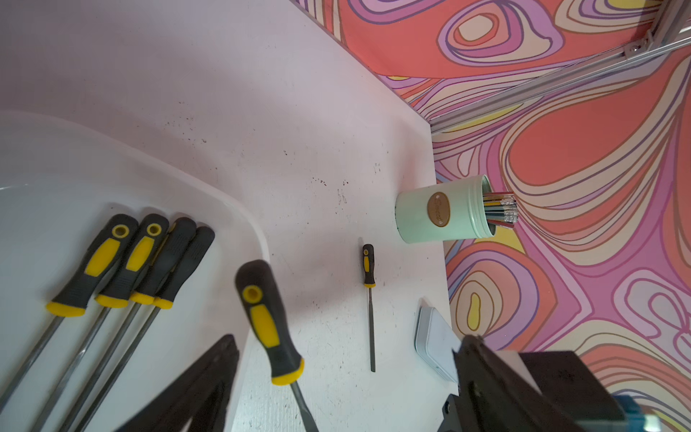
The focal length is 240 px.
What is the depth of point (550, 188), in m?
0.576
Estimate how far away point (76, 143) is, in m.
0.124
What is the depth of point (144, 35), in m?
0.201
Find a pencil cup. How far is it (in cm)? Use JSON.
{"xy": [440, 212], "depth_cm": 42.5}
